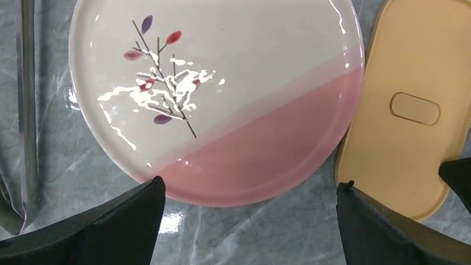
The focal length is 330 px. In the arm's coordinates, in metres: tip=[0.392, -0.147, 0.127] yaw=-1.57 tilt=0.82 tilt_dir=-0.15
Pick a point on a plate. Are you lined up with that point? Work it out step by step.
Plate: pixel (217, 53)
Going straight down, the gripper lands at: (232, 161)
Gap right in the image: about -0.012 m
Gap up in the image: about 0.080 m
Image right, in the arm's axes = (cos(yaw), sin(yaw)) = (cos(-1.57), sin(-1.57)) = (0.001, -1.000)
Image up, in the arm's axes = (-sin(yaw), cos(yaw)) = (1.000, 0.001)
Move = gap right * image right + gap up * image up = -0.012 * (0.001, -1.000) + 0.080 * (1.000, 0.001) = (0.080, 0.012) m
Goal = tip + move = (0.392, -0.147) + (0.080, 0.012) = (0.472, -0.135) m
Distance to move = sqrt(0.080^2 + 0.012^2) = 0.081 m
Lined up (within 0.02 m)? 0.081 >= 0.02, so no
